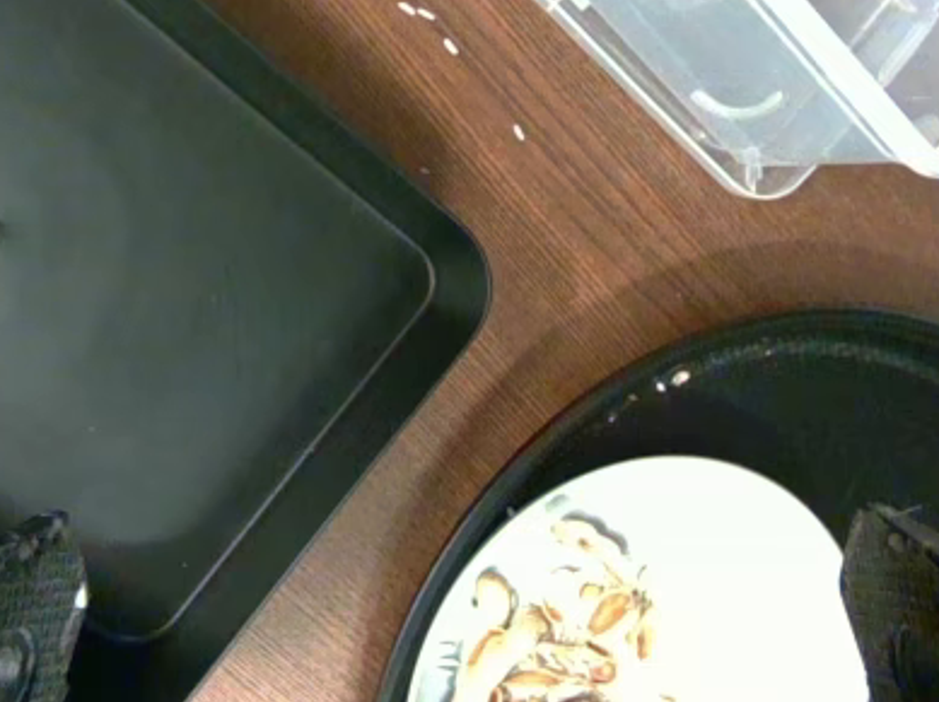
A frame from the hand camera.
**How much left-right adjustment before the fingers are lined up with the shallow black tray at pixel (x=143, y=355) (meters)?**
left 0.107

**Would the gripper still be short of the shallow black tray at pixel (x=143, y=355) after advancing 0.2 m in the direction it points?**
Nope

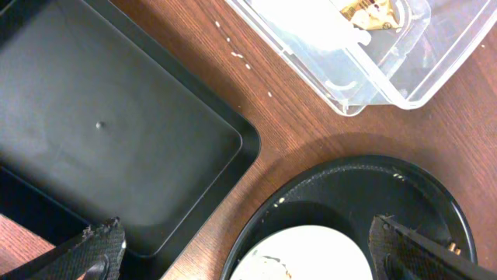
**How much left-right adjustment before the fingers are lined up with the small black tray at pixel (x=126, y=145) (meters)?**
left 0.123

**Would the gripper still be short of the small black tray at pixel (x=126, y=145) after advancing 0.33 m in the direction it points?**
Nope

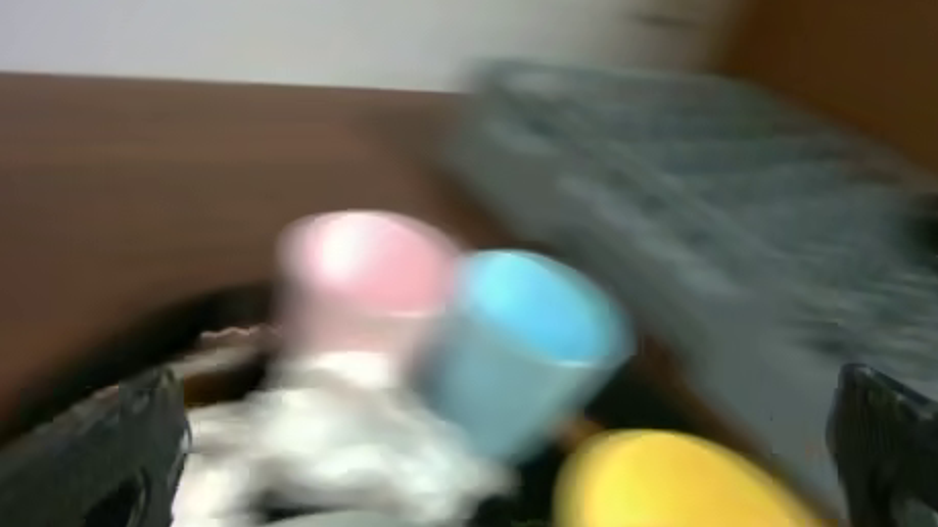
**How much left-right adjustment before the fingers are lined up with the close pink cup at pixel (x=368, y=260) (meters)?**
left 0.073

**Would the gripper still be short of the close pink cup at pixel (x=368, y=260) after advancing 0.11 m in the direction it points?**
Yep

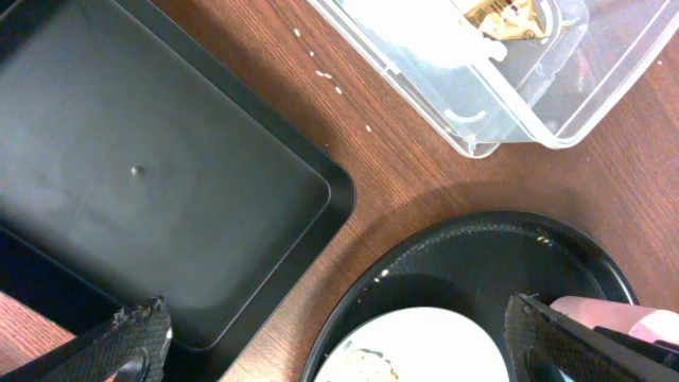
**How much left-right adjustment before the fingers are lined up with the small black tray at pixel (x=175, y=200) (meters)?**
left 0.121

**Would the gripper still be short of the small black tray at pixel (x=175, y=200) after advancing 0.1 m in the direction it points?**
Yep

